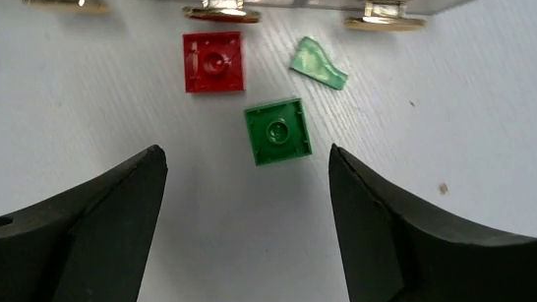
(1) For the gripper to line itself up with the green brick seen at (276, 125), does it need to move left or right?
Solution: Right.
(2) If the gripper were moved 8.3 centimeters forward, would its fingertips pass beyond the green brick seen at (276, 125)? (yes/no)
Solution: Yes.
